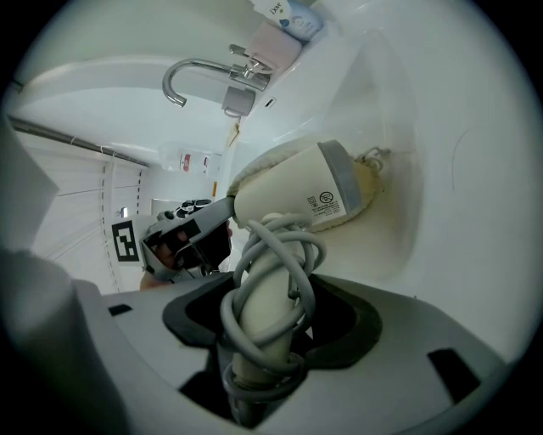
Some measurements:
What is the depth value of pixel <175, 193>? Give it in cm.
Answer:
Maybe 343.6 cm.
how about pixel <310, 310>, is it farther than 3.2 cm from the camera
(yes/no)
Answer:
yes
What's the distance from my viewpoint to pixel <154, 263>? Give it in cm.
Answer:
Its depth is about 11.3 cm.
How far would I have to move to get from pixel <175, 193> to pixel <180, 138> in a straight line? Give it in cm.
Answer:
I get 328.3 cm.
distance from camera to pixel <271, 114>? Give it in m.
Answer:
It's about 0.332 m away.
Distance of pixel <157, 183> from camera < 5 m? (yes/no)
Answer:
yes
